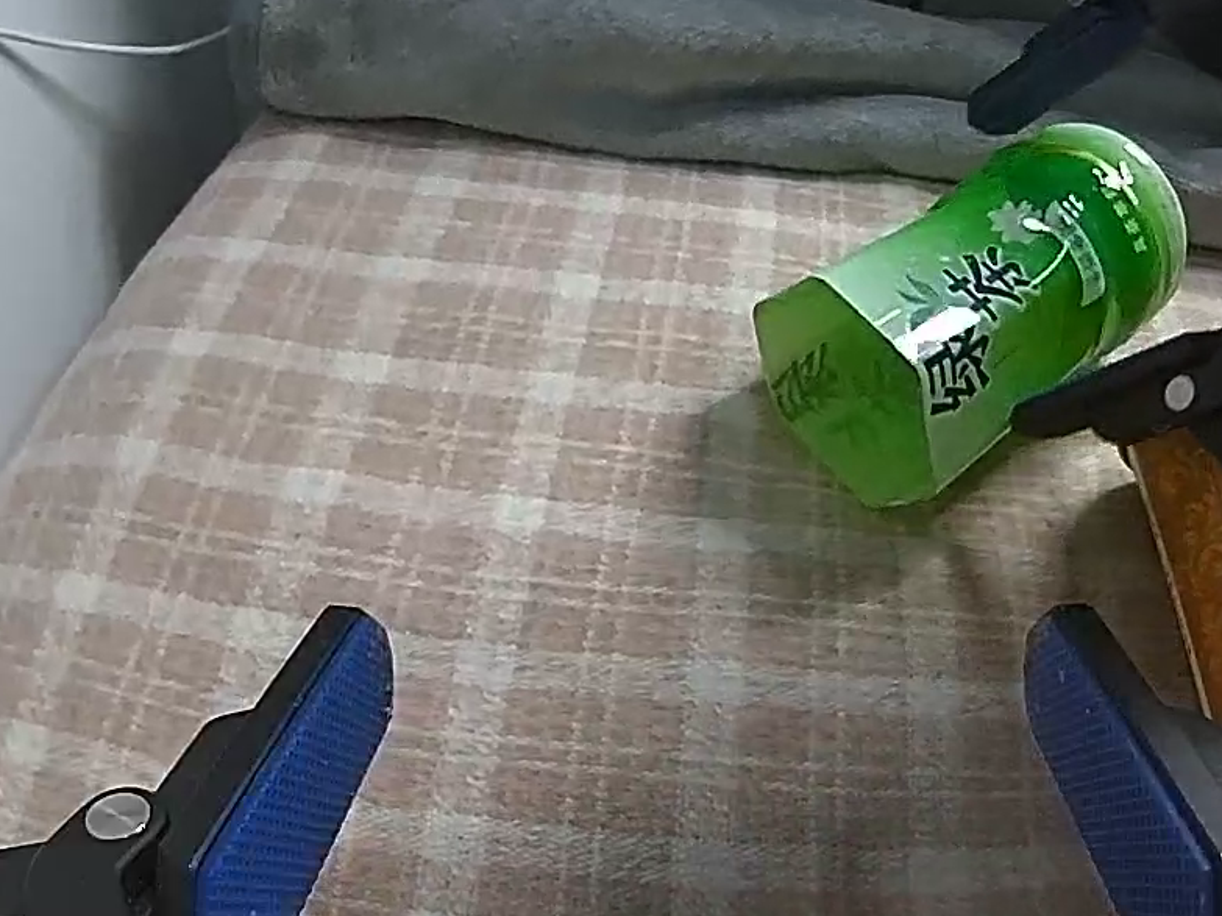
- how wide the green plastic cup is? No need to be exact. Spell it out.
- forty-eight millimetres
- Given the green plastic cup and the grey towel at (570, 52), return the one closer to the camera.
- the green plastic cup
